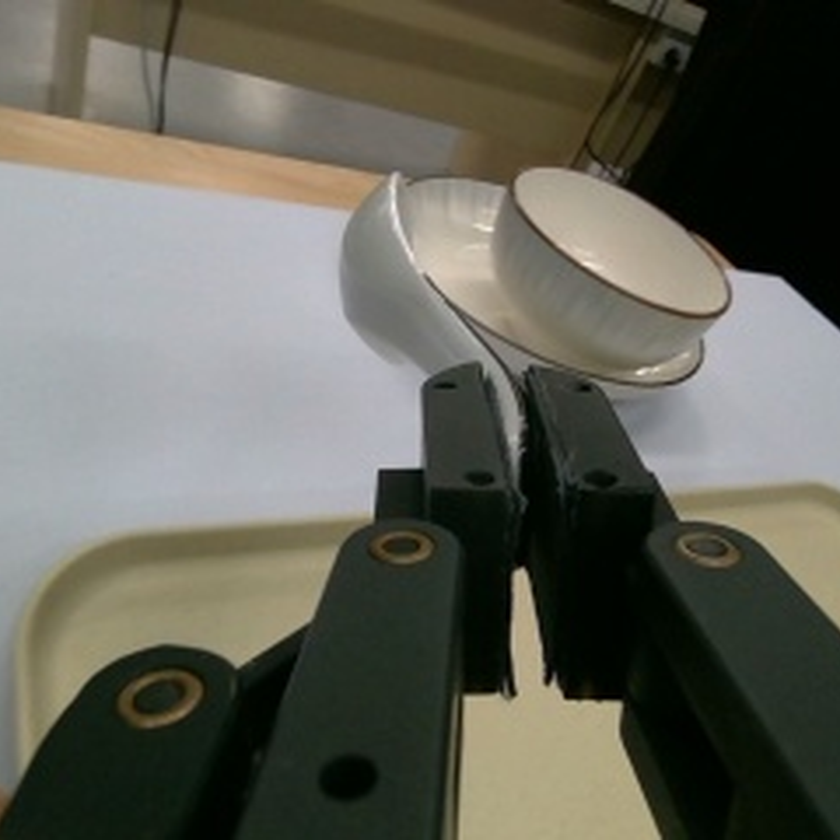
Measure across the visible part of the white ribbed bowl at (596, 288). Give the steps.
Physical size ≈ 10.4 cm
Opposite edges: (501, 209), (705, 332)
Size in the image = sqrt((705 - 501)^2 + (332 - 209)^2) = 238 px
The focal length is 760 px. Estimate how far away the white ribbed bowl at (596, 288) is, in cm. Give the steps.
Distance from the camera = focal length * physical size / size in the image = 760 * 10.4 / 238 = 33.2 cm
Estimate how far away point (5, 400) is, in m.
0.244
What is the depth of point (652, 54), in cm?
162.4
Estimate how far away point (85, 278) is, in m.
0.302
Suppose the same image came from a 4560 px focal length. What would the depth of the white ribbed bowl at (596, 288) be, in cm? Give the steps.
Distance from the camera = focal length * physical size / size in the image = 4560 * 10.4 / 238 = 199.3 cm
